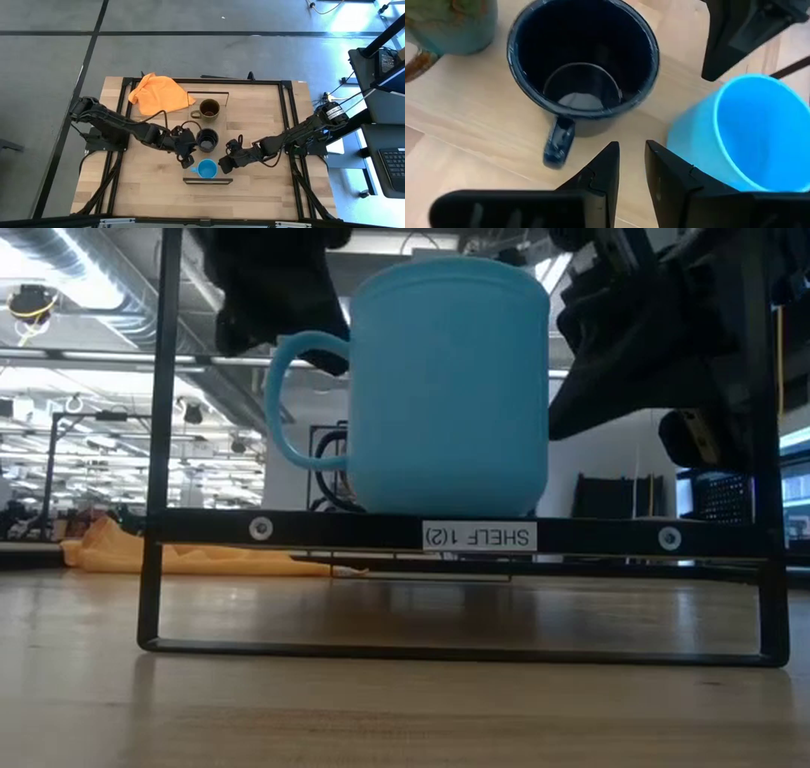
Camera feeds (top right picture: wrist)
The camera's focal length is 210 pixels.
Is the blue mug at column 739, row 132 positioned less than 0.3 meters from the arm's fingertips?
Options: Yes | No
Yes

